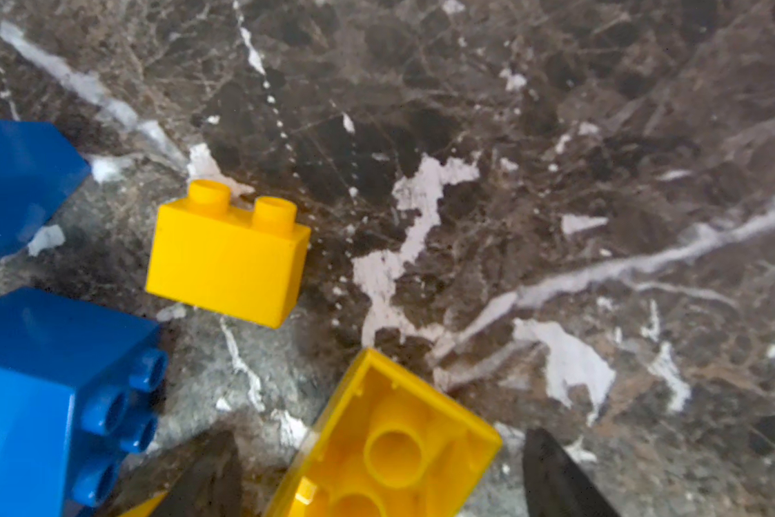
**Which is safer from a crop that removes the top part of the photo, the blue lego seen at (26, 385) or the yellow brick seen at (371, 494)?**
the yellow brick

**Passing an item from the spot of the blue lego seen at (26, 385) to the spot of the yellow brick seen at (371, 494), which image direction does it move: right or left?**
right

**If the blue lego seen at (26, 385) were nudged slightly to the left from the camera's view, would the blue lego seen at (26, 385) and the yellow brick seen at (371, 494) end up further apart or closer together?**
further apart

